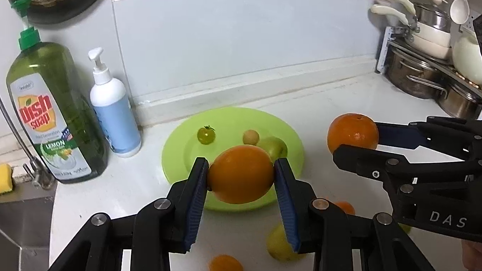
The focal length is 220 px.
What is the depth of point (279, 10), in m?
0.41
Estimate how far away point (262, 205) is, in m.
0.25
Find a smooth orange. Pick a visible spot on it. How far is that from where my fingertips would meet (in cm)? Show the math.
Where the fingertips would meet: at (240, 164), depth ≈ 13.1 cm
Smooth orange: at (240, 174), depth ≈ 10.7 cm
Ahead = object depth - fingertip depth = 10.7 - 13.1 = -2.4 cm
Right of the fingertips ≈ 0.0 cm
Down from the fingertips ≈ -0.1 cm
Total distance = √(ahead² + right² + down²) = √((-2.4)² + 0.0² + (-0.1)²) = 2.4 cm
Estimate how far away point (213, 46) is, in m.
0.40
